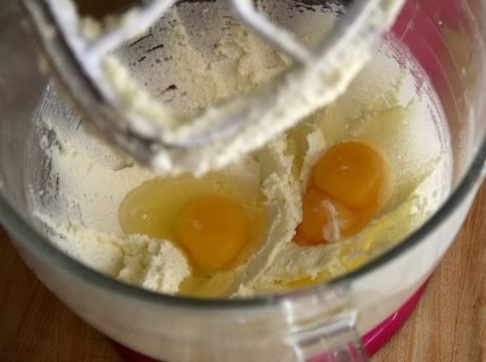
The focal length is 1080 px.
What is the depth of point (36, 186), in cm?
53.5
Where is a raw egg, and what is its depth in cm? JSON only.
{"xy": [199, 218], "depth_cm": 55.4}
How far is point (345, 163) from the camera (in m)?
0.552
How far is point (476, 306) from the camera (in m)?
0.547
